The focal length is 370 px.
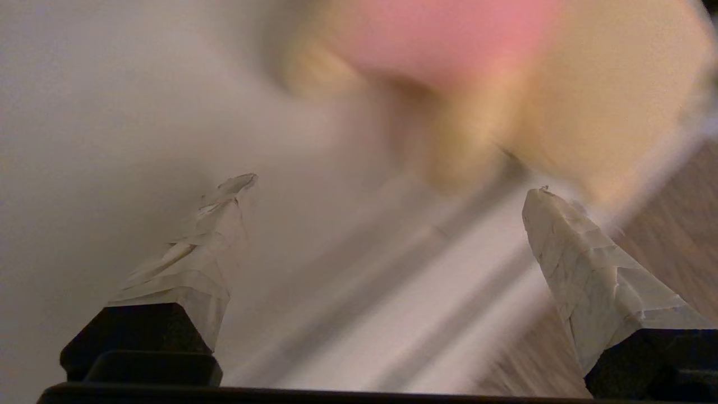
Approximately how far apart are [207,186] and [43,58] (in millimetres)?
69

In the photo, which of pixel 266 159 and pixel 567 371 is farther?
pixel 567 371

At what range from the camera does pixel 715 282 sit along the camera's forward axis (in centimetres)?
34.3

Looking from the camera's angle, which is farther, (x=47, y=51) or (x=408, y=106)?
(x=408, y=106)

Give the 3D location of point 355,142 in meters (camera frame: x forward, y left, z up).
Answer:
(0.172, 0.001, 0.030)

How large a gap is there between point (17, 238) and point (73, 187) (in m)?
0.024

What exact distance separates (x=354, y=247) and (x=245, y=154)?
64mm

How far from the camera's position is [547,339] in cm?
26.8

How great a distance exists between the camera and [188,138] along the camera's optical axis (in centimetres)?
14.3

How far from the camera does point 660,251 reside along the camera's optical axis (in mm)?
327

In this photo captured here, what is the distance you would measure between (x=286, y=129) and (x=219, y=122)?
28 millimetres

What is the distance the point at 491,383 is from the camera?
0.808 feet

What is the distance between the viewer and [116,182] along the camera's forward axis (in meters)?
0.133

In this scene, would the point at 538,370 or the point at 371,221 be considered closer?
the point at 371,221

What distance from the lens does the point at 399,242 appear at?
0.592 feet

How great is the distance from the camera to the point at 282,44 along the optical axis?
16.0 cm

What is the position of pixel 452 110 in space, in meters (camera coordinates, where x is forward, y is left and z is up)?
(0.148, -0.038, 0.039)
